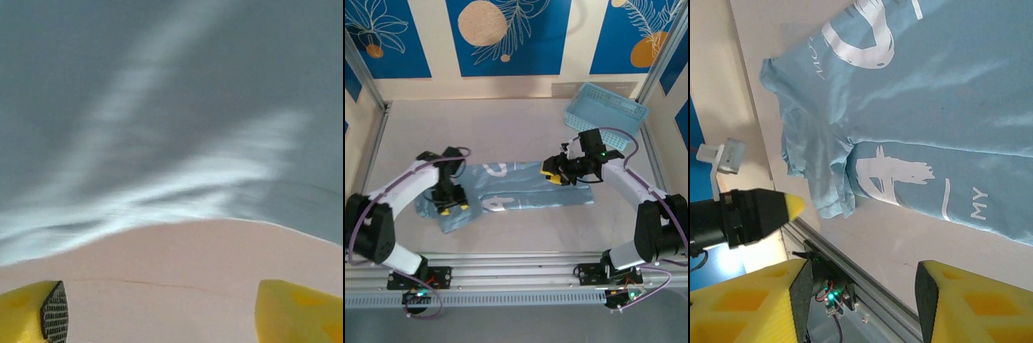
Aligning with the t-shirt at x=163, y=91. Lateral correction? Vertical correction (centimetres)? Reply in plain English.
0.1cm right and 3.3cm up to line up with the t-shirt at x=163, y=91.

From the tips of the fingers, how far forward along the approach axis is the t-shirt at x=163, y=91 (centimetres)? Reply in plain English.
5.6cm.

